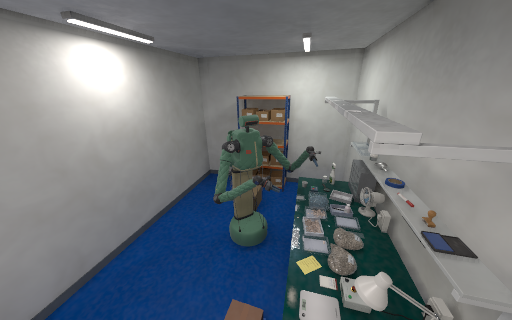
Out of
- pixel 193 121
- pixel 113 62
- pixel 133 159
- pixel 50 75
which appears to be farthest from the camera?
pixel 193 121

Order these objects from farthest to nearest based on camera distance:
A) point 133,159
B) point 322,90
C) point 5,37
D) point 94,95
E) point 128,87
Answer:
point 322,90 > point 133,159 > point 128,87 > point 94,95 > point 5,37

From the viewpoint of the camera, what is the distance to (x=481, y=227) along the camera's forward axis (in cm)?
83.7

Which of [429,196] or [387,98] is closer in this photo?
[429,196]

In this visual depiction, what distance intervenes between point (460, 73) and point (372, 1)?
0.771 m

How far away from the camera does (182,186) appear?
138.99 inches

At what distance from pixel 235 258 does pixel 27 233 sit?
6.236 ft

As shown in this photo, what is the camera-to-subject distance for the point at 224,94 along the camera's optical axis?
3.779m

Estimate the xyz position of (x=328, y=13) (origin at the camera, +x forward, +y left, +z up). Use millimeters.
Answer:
(1524, -594, 1200)

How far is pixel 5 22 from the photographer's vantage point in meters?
1.353

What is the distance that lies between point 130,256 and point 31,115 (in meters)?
1.783

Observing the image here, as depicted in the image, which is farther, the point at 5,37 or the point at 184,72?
the point at 184,72

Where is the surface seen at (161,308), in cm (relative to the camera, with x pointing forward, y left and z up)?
(177.0, 89.9, -141.2)

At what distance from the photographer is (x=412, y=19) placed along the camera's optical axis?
1.580 metres

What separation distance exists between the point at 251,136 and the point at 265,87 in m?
1.863

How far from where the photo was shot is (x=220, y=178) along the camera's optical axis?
1897mm

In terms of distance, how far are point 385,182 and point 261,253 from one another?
1674mm

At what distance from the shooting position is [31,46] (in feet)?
4.881

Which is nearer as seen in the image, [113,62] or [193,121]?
[113,62]

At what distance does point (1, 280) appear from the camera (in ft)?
4.707

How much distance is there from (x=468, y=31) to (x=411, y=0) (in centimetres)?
54.0

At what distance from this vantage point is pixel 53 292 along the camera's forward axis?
1753mm

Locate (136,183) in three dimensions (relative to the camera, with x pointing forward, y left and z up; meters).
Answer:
(2.539, 1.631, -0.321)
